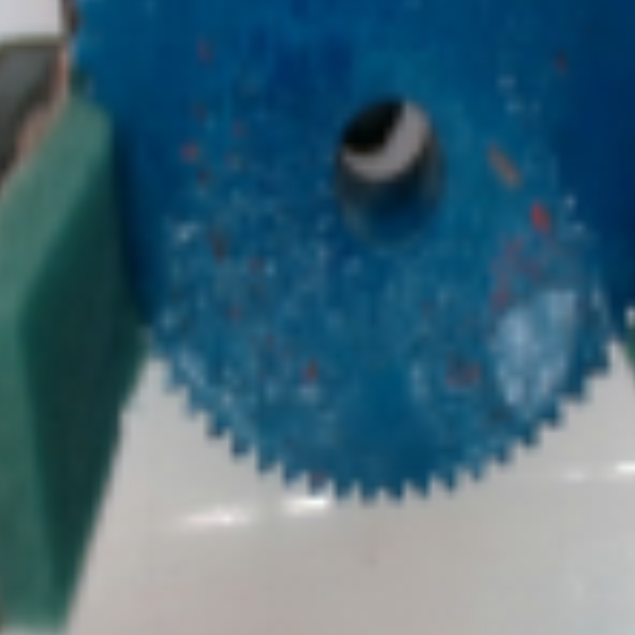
Question: How far off is the point at column 150, row 390 from the point at column 544, row 622?
[1] 10.3 inches [2] 4.8 inches [3] 22.2 inches [4] 2.2 inches
Answer: [1] 10.3 inches

Question: From the camera, how far is the point at column 270, row 553?
[1] 28.1 inches [2] 13.1 inches
Answer: [2] 13.1 inches

Question: The point at column 124, row 527 from the point at column 270, row 544, distance?
[1] 3.2 inches [2] 4.5 inches
Answer: [1] 3.2 inches

